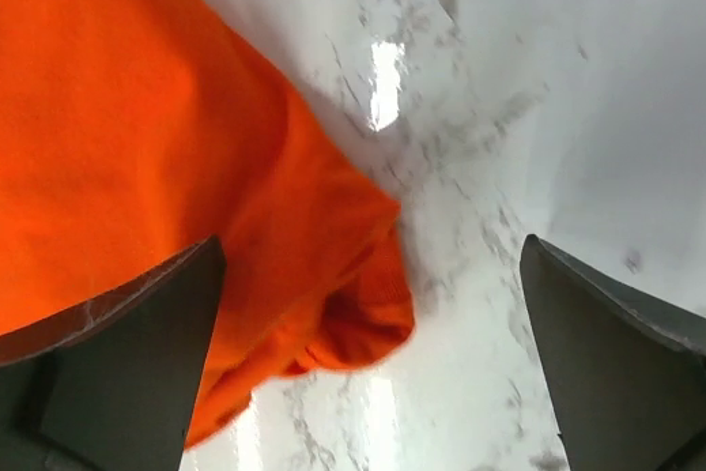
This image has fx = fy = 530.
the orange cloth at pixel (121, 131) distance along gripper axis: 1.6 inches
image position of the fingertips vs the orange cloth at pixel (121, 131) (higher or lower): lower
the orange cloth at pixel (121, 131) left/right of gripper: left
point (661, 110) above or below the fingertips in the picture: above
